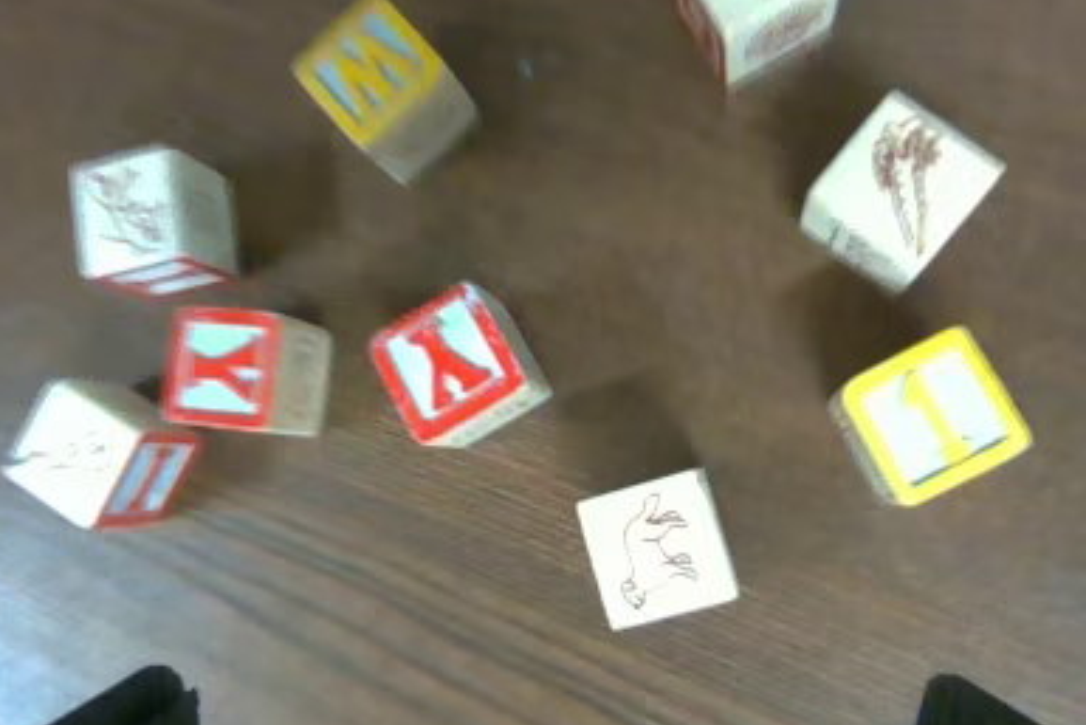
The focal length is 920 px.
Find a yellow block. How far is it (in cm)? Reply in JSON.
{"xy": [370, 66], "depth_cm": 23.4}
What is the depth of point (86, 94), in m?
0.289
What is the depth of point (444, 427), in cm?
22.1
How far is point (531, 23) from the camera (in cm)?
26.2
